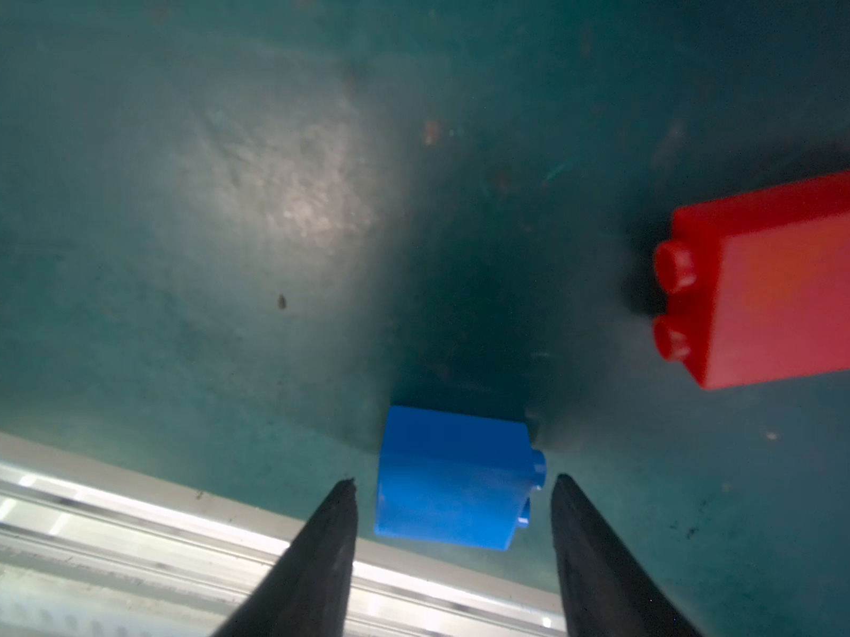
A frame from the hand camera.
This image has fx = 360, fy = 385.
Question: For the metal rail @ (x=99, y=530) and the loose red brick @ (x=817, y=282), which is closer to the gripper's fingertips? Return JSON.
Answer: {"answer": "loose red brick"}

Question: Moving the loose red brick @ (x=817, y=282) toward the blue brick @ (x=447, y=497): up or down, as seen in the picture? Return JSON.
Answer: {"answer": "down"}

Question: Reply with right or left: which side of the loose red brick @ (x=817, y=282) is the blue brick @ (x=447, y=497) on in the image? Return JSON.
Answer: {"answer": "left"}

